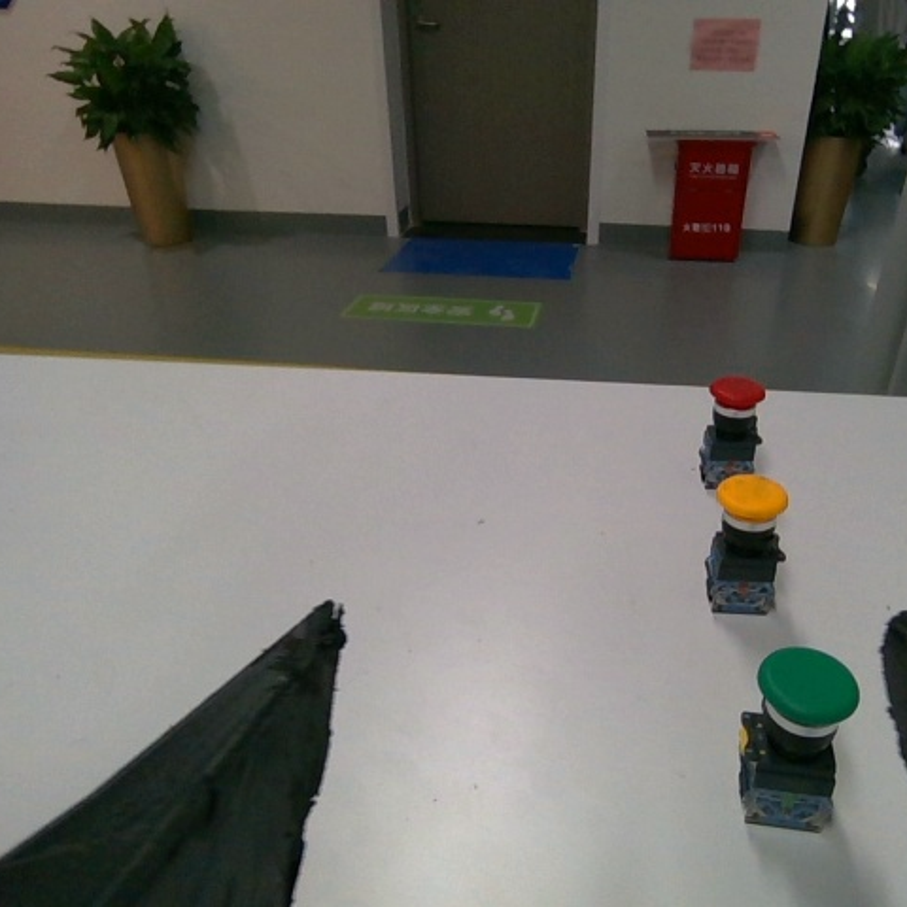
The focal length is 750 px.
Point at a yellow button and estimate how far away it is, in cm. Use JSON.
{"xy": [754, 499], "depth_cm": 39.5}
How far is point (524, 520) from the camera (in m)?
0.507
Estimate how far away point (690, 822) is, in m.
0.316
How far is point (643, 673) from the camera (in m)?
0.390
